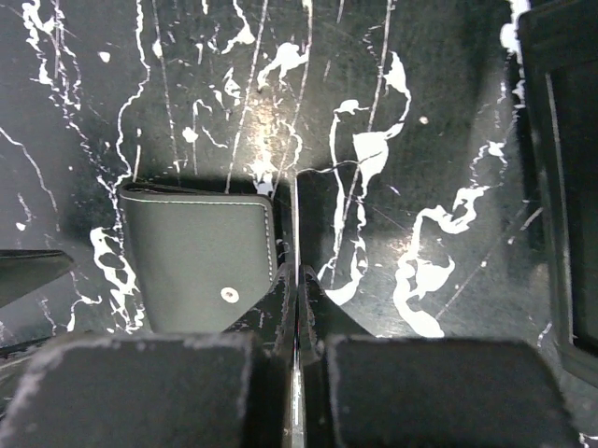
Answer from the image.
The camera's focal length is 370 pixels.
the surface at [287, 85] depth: 143 millimeters
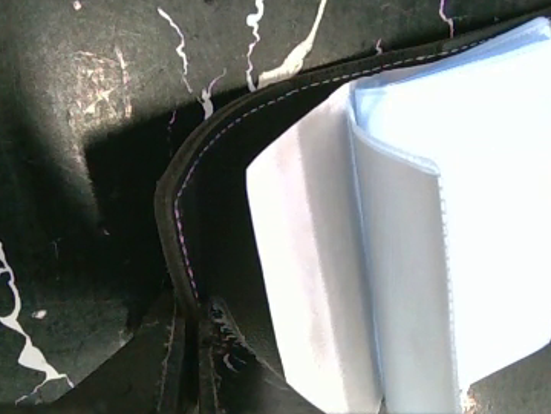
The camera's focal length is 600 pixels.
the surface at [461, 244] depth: 165 millimeters
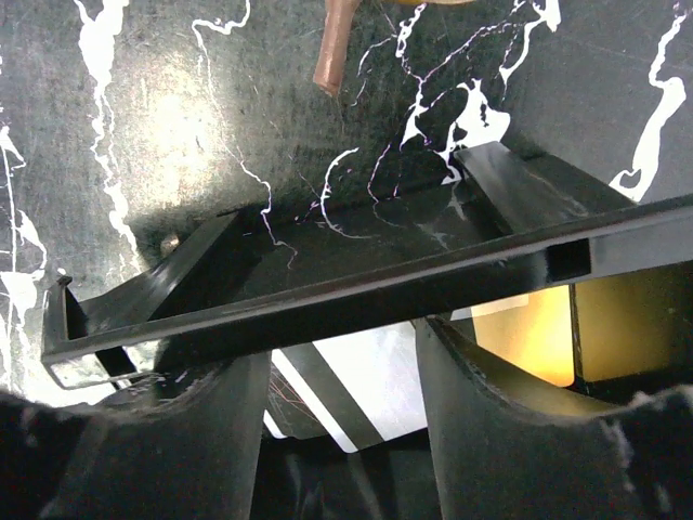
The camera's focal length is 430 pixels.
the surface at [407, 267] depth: 77 millimeters
